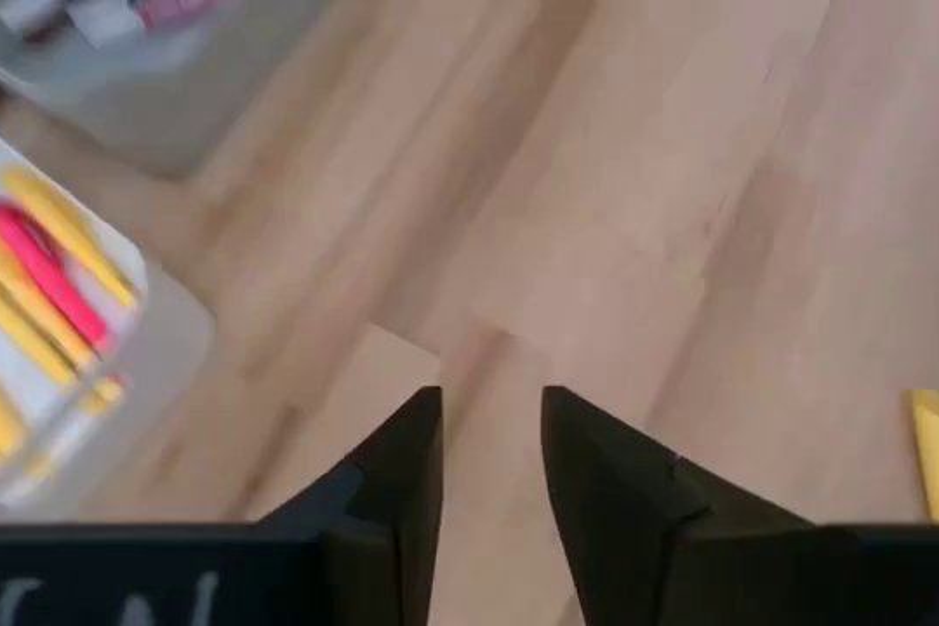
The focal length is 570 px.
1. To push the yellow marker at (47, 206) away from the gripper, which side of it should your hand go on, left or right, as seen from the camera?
right
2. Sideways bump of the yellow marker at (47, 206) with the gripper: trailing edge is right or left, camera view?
right
